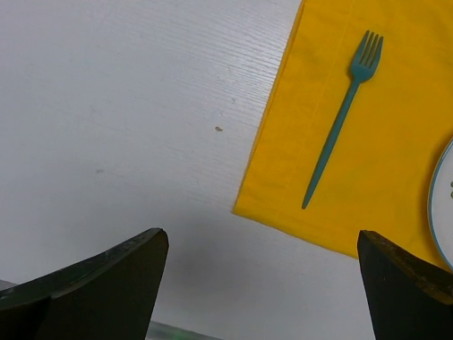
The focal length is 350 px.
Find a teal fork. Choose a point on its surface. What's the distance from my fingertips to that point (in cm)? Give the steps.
Where the fingertips would meet: at (260, 238), depth ≈ 14.9 cm
Teal fork: at (368, 54), depth ≈ 32.3 cm
Forward = object depth - fingertip depth = 32.3 - 14.9 = 17.4 cm
Right of the fingertips ≈ 9.3 cm
Down from the fingertips ≈ -15.0 cm
Straight-line distance = √(forward² + right² + down²) = √(17.4² + 9.3² + (-15.0)²) = 24.8 cm
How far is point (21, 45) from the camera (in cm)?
30.8
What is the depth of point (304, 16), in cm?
31.8
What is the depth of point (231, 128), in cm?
33.2
